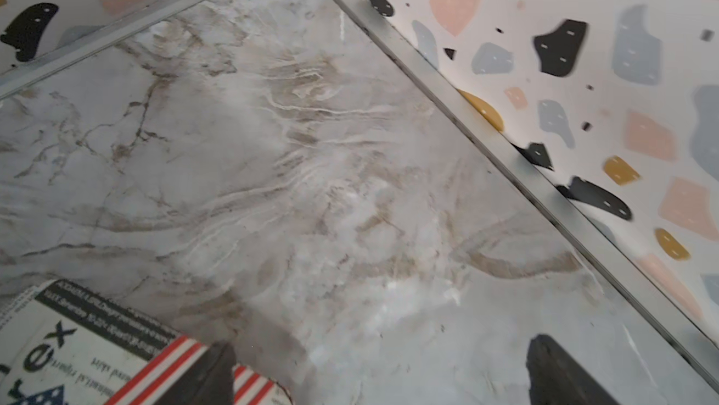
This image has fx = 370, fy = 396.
To grasp the newsprint flag case at (x=86, y=370), the jaws have to slide left.
Only counting the approach direction, the newsprint flag case at (x=86, y=370) is forward of the fingertip plane by 47 mm.
